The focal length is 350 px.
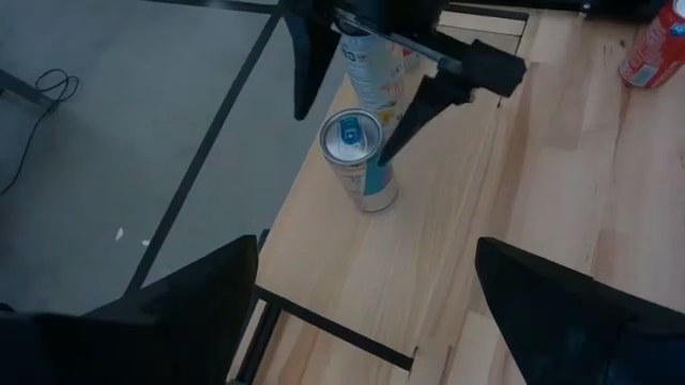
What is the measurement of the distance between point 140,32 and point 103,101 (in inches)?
20.77

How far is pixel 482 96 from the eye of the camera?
0.408 metres

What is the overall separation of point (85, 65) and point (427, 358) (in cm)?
272.0

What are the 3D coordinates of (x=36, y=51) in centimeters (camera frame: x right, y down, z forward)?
(-213.2, -100.1, 237.5)

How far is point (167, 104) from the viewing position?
6.313 ft

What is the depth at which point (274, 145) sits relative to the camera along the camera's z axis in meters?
1.654

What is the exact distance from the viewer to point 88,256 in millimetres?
1674

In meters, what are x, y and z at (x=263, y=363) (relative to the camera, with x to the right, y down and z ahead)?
(-0.117, 0.241, 0.497)

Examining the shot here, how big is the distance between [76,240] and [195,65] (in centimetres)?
112.1

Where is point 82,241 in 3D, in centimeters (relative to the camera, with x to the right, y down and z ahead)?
(-131.1, 22.5, 171.5)

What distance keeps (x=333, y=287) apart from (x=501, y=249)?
0.288 m

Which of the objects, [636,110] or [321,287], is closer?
[321,287]

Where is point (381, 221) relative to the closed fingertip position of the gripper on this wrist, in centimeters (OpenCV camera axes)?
(3.0, 0.9, 27.0)

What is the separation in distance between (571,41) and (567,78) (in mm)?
77

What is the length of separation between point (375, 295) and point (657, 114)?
49.7 cm

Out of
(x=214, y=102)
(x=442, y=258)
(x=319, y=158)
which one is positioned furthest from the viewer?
(x=214, y=102)

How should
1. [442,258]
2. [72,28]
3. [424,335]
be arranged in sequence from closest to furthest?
[442,258] → [424,335] → [72,28]

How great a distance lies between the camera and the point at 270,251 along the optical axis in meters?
0.397

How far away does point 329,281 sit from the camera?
369 mm

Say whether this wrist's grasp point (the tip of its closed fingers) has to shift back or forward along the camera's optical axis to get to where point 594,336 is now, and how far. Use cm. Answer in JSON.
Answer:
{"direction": "back", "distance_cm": 4.6}

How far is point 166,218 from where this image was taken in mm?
1648

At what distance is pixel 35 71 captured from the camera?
2.298m

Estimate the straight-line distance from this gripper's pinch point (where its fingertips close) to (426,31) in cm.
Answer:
16.9

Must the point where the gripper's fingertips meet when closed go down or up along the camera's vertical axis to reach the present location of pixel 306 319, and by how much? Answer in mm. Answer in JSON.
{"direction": "down", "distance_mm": 98}

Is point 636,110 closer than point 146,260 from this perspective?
Yes

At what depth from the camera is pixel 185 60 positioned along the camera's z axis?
2025 millimetres

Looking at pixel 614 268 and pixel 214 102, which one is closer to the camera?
pixel 614 268
